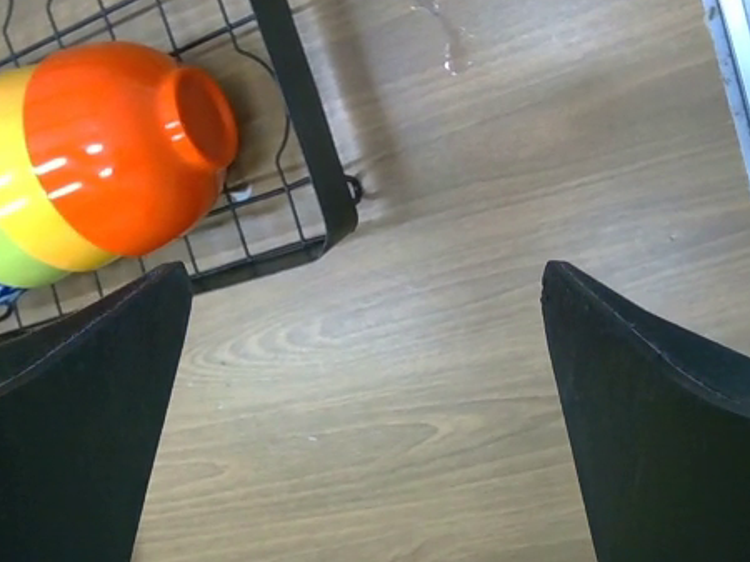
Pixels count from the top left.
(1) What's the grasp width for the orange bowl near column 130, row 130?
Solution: about 9.4 centimeters
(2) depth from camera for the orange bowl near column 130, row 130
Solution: about 29.2 centimeters
